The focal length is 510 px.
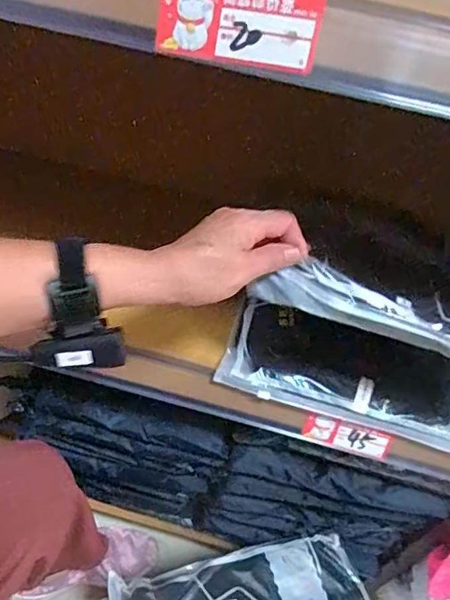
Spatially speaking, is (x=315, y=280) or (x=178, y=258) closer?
(x=178, y=258)

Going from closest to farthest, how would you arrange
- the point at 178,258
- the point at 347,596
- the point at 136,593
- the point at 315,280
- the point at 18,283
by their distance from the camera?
the point at 18,283, the point at 178,258, the point at 315,280, the point at 136,593, the point at 347,596

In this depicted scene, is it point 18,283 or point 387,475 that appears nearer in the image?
point 18,283

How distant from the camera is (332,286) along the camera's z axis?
418mm

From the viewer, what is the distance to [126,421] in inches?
24.88

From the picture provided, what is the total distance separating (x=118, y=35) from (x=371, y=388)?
15.44 inches

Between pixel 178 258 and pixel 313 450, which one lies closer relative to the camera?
pixel 178 258

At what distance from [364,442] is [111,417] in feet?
0.998

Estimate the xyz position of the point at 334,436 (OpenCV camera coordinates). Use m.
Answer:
(0.114, 0.147, 0.545)

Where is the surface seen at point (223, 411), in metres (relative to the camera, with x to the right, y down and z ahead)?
(-0.003, 0.123, 0.550)

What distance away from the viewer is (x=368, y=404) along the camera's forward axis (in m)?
0.526

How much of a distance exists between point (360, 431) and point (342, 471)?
0.089 meters

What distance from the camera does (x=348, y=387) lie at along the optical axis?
53.1cm

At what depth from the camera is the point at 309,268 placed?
0.422m

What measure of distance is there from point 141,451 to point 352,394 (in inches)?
11.43

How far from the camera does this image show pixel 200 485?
27.28 inches

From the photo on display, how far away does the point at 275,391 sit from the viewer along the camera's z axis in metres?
0.523

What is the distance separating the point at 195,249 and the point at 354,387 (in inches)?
9.81

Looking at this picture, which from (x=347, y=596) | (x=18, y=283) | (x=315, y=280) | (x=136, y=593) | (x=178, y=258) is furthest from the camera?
(x=347, y=596)

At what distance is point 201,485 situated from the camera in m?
0.693

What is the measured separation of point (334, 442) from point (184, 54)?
40.3 cm

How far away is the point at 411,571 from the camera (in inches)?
28.25

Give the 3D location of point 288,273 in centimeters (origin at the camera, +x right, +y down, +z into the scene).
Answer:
(4.9, -1.9, 42.3)
